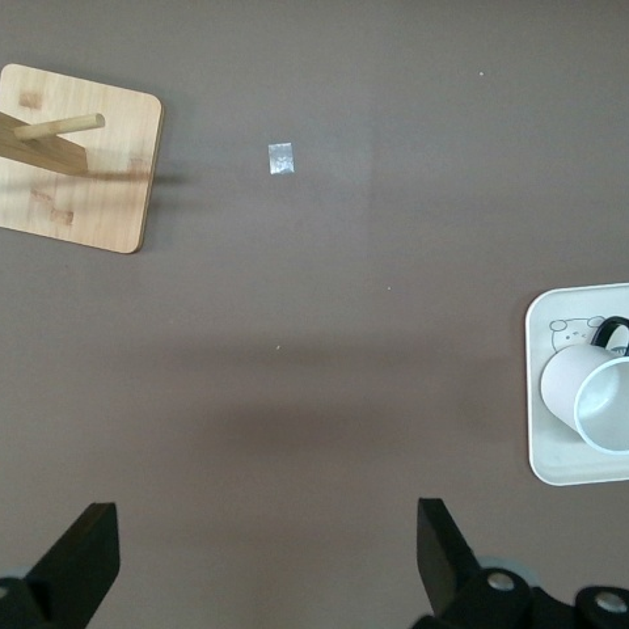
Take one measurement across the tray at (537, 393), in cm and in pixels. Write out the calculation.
True size ~ 22.0 cm
Opposite edges: (620, 283), (626, 480)
Size in pixels = sqrt((626 - 620)**2 + (480 - 283)**2) = 197 px
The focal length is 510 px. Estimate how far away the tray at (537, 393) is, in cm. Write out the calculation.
Depth = focal length * true size / size in pixels = 510 * 22.0 / 197 = 57.0 cm
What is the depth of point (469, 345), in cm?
54.2
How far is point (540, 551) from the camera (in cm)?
57.4
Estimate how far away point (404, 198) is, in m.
0.519
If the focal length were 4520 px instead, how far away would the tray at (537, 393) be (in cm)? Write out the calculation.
Depth = focal length * true size / size in pixels = 4520 * 22.0 / 197 = 504.8 cm
